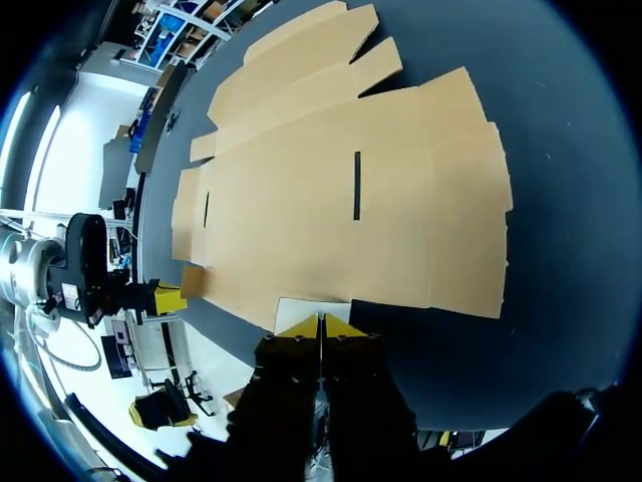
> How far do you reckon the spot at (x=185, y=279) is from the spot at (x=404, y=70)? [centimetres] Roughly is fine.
28 cm
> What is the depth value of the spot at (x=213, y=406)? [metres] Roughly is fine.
1.74 m
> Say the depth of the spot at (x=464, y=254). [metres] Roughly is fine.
0.09 m
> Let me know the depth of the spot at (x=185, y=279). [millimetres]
194 mm
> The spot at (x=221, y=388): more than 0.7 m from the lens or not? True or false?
True
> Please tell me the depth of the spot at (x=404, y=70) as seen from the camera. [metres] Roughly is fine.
0.11 m
